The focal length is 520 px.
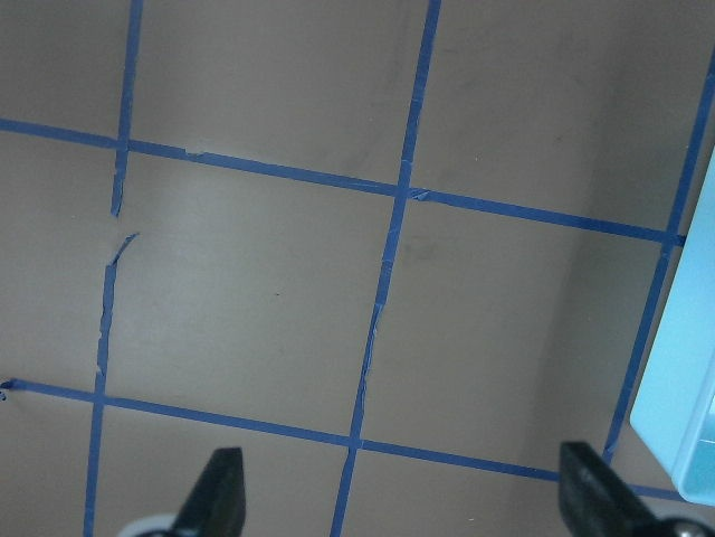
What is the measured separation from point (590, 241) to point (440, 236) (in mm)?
131

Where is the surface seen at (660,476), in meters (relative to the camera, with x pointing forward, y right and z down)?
(0.495, 0.288, 0.198)

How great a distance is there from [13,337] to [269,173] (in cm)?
29.0

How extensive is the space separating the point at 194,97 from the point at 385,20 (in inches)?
6.83

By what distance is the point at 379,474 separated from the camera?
502 mm

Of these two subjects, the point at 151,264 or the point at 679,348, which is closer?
the point at 679,348

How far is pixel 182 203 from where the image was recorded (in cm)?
46.1

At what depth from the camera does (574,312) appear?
1.538ft

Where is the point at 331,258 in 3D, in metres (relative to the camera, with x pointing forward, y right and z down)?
(0.466, -0.026, -0.009)

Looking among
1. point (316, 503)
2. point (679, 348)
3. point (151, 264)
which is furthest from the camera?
point (316, 503)

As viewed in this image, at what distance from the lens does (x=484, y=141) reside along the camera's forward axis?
1.458 feet

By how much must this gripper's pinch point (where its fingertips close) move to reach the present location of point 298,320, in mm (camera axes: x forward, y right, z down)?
(317, -68, -10)

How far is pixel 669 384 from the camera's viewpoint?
1.402 ft

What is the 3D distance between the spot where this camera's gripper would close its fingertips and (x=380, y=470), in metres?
0.37

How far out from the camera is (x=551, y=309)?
46.9cm

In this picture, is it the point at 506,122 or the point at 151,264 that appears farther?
the point at 151,264

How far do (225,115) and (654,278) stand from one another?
402mm

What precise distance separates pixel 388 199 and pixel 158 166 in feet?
0.67

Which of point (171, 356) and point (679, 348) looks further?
point (171, 356)

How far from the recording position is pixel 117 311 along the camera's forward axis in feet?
1.57

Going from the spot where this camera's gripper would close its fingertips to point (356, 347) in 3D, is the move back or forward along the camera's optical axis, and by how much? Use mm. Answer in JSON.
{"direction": "forward", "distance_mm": 320}

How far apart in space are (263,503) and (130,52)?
432 mm

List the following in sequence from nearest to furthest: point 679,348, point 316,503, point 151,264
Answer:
1. point 679,348
2. point 151,264
3. point 316,503

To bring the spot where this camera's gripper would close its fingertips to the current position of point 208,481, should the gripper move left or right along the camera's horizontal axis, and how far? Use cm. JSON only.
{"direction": "left", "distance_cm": 4.8}

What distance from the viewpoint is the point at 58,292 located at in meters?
0.48

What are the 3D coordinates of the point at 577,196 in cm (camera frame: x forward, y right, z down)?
(45.0, 18.8, -6.3)

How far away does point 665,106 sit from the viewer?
0.43m
